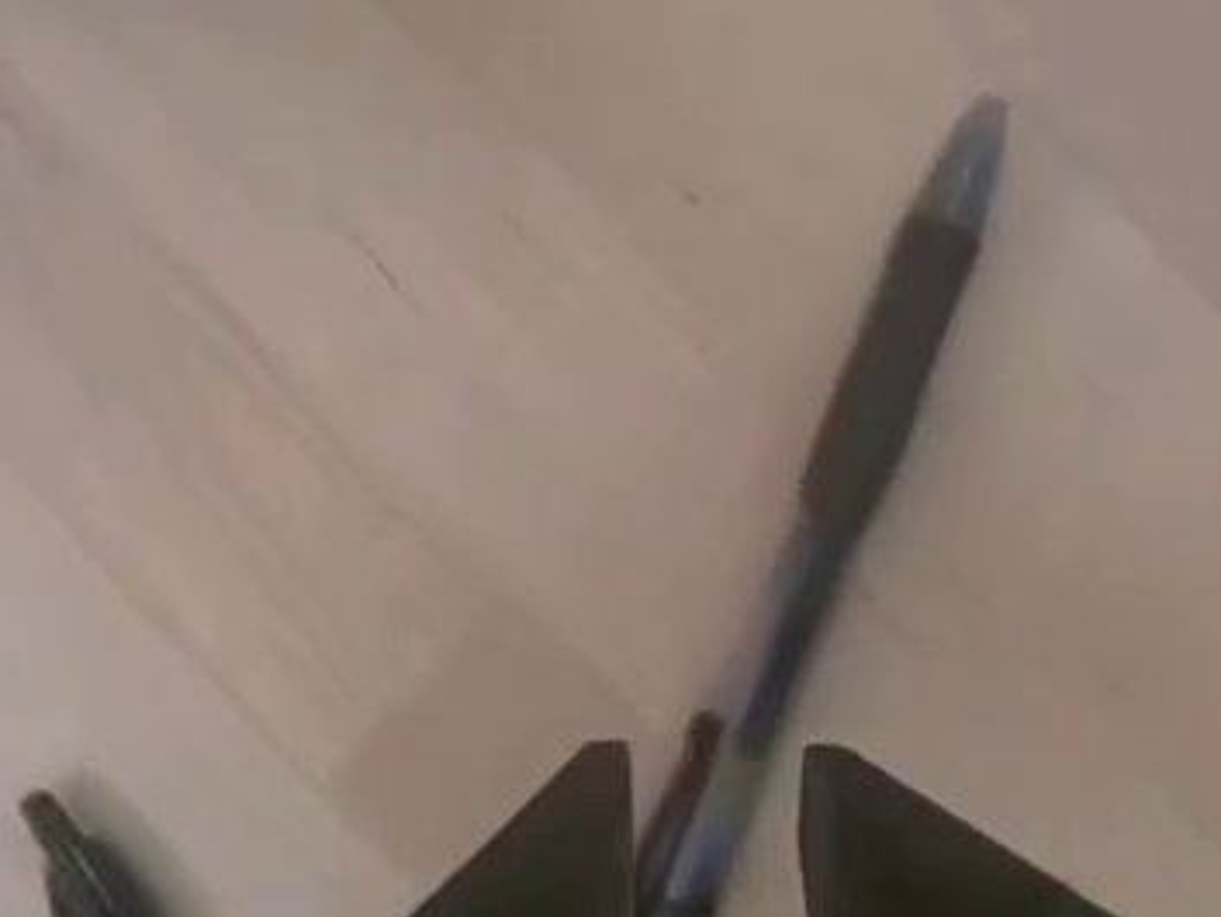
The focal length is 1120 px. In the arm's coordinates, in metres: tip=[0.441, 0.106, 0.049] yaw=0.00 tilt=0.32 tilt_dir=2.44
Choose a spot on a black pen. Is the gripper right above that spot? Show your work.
Black pen: pixel (700, 818)
Going straight down, the gripper lands at: (799, 682)
Offset right in the image ≈ -0.014 m
Offset up in the image ≈ -0.021 m
Image right, in the arm's axes = (cos(yaw), sin(yaw)) = (cos(0.00), sin(0.00)) = (1.000, 0.000)
Image up, in the arm's axes = (-sin(yaw), cos(yaw)) = (0.000, 1.000)
Move = offset right * image right + offset up * image up = -0.014 * (1.000, 0.000) + (-0.021) * (0.000, 1.000) = (-0.014, -0.021) m
New position = tip + move = (0.441, 0.106) + (-0.014, -0.021) = (0.427, 0.085) m
Distance to move = sqrt((-0.014)^2 + (-0.021)^2) = 0.025 m
Lined up (within 0.02 m)? 0.025 >= 0.02, so no
